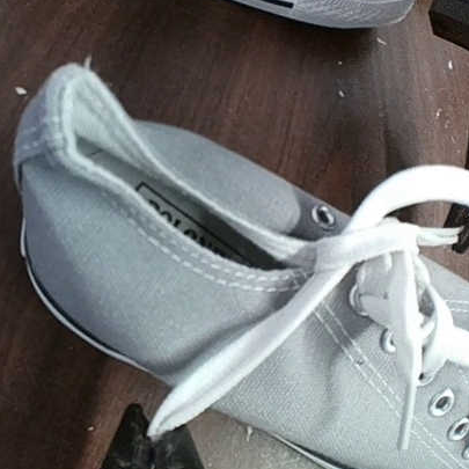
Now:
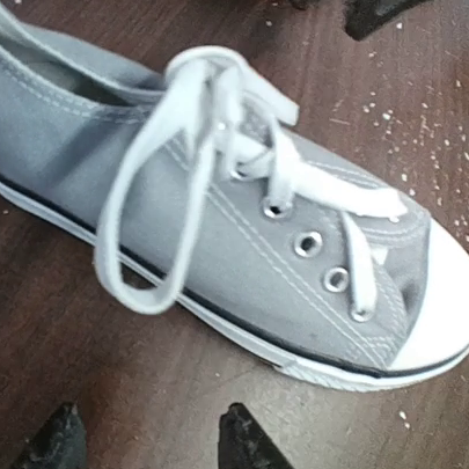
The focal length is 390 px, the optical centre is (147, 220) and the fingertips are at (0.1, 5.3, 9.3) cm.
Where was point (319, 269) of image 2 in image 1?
[448, 423]
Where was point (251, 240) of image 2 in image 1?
[394, 408]
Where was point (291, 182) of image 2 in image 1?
[445, 352]
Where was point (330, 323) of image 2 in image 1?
[445, 465]
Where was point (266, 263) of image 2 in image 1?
[404, 427]
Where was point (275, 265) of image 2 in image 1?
[412, 428]
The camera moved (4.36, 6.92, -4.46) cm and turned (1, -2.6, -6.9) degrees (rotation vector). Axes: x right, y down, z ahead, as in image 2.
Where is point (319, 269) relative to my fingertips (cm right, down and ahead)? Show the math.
Match in image 1: (448, 423)
Lens distortion: too large to triangulate
Depth ~ 12.3 cm
Right of the camera ~ 5.8 cm
Down from the camera ~ 1.6 cm
From the fingertips = (right, down, depth) - fingertips = (5.8, 1.6, 12.3) - (0.1, 5.3, 9.3) = (5.7, -3.7, 3.0) cm
If I closed now, would that point be between the fingertips? no
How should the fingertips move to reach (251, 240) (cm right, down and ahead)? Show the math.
Match in image 1: (394, 408)
Lens distortion: too large to triangulate
Depth ~ 12.6 cm
Right of the camera = (x - centre x) * depth / focal length = (251 - 147) * 12.6 / 390 = 3.4 cm
Down from the camera = (y - centre y) * depth / focal length = (240 - 220) * 12.6 / 390 = 0.6 cm
From the fingertips = (right, down, depth) - fingertips = (3.4, 0.6, 12.6) - (0.1, 5.3, 9.3) = (3.3, -4.7, 3.3) cm
If I closed now, would that point be between the fingertips? no
